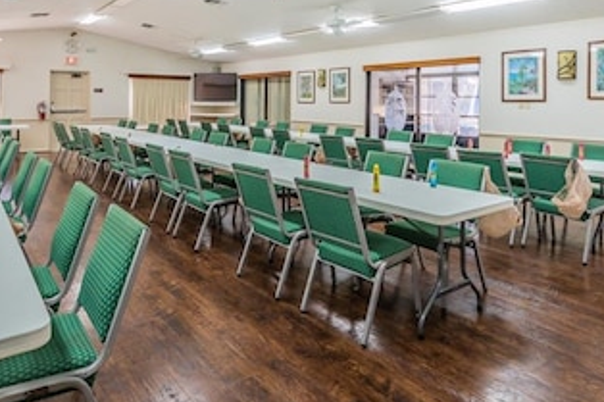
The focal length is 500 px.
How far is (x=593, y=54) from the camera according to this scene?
6569mm

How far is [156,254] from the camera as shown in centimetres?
410

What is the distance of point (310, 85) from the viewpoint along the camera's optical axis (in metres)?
10.8

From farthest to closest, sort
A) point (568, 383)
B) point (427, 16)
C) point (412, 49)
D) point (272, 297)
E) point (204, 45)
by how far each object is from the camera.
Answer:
1. point (204, 45)
2. point (412, 49)
3. point (427, 16)
4. point (272, 297)
5. point (568, 383)

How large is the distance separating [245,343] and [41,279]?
1052mm

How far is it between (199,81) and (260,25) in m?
4.09

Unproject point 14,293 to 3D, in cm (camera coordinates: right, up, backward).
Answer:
(-82, -26, -140)

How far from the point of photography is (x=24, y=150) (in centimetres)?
1105

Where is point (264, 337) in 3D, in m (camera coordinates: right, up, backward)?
(-0.21, -0.71, -2.76)

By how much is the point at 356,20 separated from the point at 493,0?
6.97 ft

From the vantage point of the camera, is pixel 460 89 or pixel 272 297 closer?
pixel 272 297

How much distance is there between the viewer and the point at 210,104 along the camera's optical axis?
42.5 ft

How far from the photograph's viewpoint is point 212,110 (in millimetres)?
13295

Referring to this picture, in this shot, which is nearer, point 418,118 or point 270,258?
point 270,258

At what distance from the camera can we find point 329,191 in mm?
2628

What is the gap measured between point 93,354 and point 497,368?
1.83 metres

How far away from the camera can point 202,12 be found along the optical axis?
8222 mm

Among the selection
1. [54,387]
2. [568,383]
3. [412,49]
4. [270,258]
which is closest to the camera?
[54,387]

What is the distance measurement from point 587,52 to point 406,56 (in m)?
2.96

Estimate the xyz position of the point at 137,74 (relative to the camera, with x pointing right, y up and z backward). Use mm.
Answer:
(-4180, 3237, -12222)

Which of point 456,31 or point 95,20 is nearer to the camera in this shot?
point 456,31

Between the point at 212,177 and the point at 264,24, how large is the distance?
4.06 metres

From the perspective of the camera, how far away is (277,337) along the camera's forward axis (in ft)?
9.05
